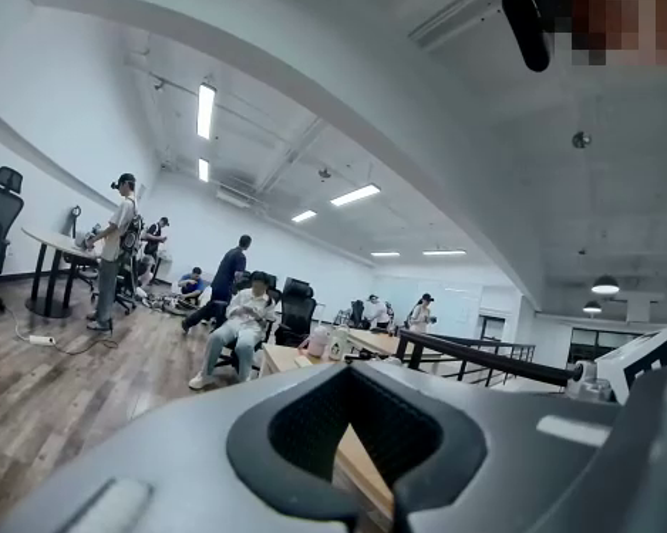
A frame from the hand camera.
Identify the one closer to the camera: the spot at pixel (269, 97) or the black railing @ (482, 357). black railing @ (482, 357)
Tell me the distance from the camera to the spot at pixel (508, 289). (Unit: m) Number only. 4.52
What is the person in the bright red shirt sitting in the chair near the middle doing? The person seated in the chair is wearing a light-coloured top, not a bright red one, and seems to be looking down toward their hands.
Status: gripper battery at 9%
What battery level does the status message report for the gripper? The gripper battery is reported at 9%.
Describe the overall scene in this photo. This is a wide, tilted view of a bright open room with white walls, a wood-look floor and ceiling lights. Several people are standing, sitting or close to the floor among tables and office chairs. A grey device with a black-rimmed opening fills the bottom of the view.
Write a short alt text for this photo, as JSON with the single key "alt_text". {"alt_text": "Tilted wide-angle view of people in a white-walled workspace with tables and office chairs, seen from above a grey device"}
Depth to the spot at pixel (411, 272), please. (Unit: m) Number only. 5.89
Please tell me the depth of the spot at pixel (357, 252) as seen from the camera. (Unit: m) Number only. 6.15
